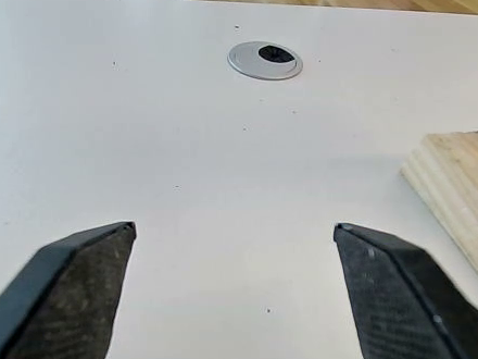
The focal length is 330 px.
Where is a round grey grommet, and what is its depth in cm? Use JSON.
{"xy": [261, 60], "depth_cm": 25.9}
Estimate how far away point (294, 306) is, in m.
0.13
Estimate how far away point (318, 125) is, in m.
0.21
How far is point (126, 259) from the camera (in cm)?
9.2
